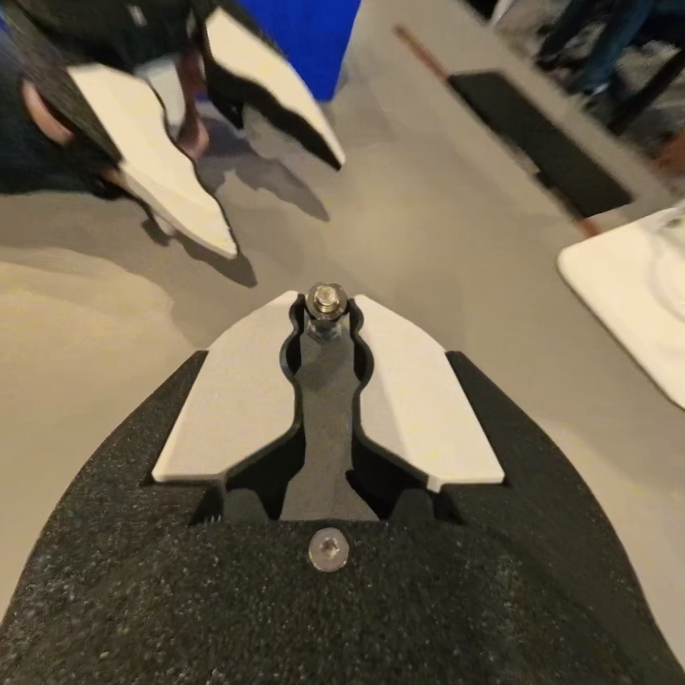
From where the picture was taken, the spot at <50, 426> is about 17 cm away.
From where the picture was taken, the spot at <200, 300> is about 22 cm away.
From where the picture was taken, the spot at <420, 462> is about 7 cm away.
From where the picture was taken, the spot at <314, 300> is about 13 cm away.
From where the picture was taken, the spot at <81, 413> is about 18 cm away.
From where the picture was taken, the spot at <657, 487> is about 24 cm away.
